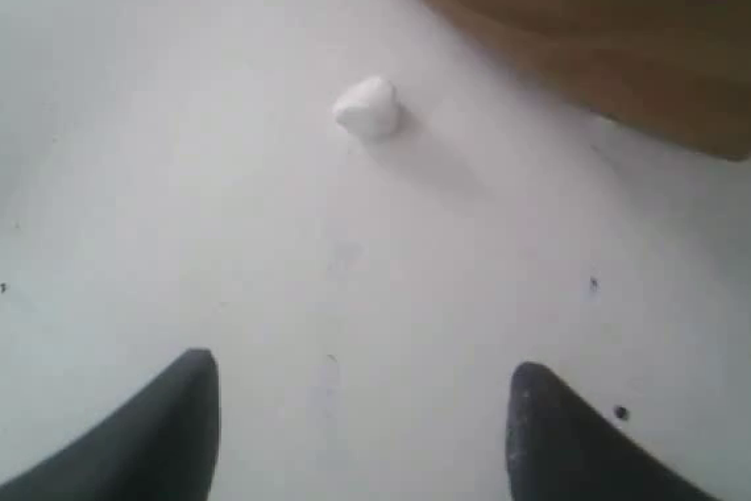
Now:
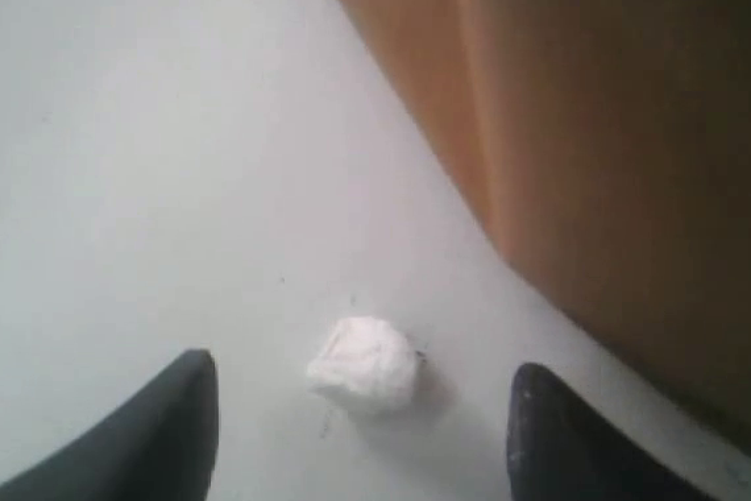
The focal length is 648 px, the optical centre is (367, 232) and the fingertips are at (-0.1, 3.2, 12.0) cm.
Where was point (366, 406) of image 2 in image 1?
[371, 131]
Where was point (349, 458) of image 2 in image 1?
[362, 163]
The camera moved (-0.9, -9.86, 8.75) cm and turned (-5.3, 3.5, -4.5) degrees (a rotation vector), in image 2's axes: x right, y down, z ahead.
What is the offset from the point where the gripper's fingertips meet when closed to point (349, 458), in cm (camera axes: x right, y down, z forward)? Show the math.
Same point in image 1: (362, 163)
Lens distortion: small
Corrected for the turn = (362, 163) rotated by (5.3, -3.5, 4.5) degrees = (330, 100)
Parallax in y = 100 - 458 = -358 px
Pixels from centre = 100 - 232 = -132 px
Depth = (focal length * move down - pixels from centre * move ahead) / parallax = (648 * (-9.86) - (-132) * 8.75) / (-358) = (-6389.28 - (-1155)) / (-358) = -5234.28 / (-358) = 14.6 cm
Right of the camera = (x - centre x) * depth / focal length = (349 - 367) * 14.6 / 648 = -0.4 cm
Down from the camera = (y - centre y) * depth / focal length = (458 - 232) * 14.6 / 648 = 5.1 cm
Offset = (right, down, depth) - fingertips = (-0.4, 5.1, 14.6) - (-0.1, 3.2, 12.0) = (-0.3, 1.9, 2.6) cm
Between the fingers? no
